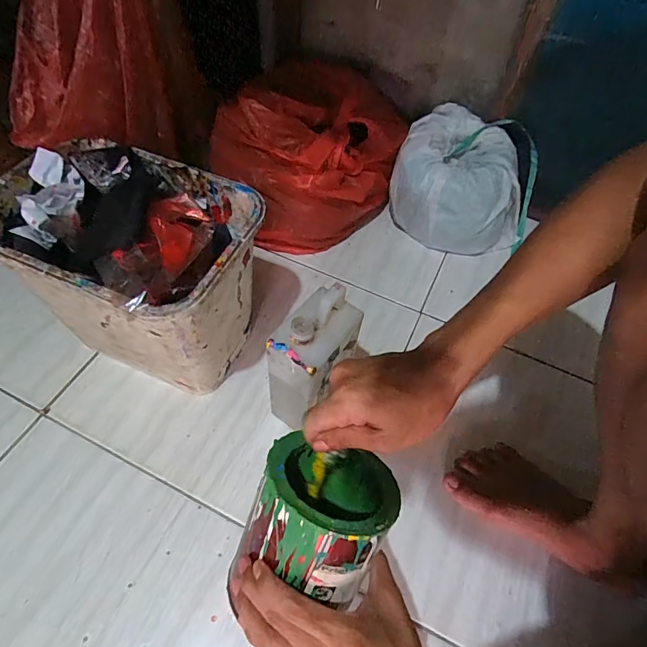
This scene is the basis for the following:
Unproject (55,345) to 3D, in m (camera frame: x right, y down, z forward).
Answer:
(-0.382, 0.031, 0.602)

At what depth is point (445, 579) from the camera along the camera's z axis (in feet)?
1.591

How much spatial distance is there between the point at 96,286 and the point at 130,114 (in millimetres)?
260

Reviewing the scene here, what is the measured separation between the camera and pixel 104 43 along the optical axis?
0.453m

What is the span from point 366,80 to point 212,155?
0.384m

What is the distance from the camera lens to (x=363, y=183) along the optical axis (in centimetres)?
71.7

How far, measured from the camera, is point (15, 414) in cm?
55.7

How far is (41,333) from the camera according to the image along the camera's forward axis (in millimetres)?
607

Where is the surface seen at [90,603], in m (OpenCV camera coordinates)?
(-0.247, 0.296, 0.448)

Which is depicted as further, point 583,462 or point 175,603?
point 583,462

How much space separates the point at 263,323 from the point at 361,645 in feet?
1.471

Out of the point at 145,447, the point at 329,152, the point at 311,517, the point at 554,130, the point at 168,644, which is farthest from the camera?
the point at 554,130

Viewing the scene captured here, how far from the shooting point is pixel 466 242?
2.385ft

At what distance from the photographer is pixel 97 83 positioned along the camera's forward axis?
471mm

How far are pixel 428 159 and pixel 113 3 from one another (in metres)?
0.454

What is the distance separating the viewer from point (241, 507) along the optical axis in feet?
1.673

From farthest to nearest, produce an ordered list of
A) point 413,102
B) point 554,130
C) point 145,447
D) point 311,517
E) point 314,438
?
point 413,102, point 554,130, point 145,447, point 314,438, point 311,517

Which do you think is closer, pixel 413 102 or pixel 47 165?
pixel 47 165

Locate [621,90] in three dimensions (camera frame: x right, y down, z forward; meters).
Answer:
(0.474, -0.370, 0.672)

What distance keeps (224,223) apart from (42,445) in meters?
0.364

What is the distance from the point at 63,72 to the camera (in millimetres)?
473

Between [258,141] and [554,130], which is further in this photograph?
[554,130]

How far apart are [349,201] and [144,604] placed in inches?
23.49
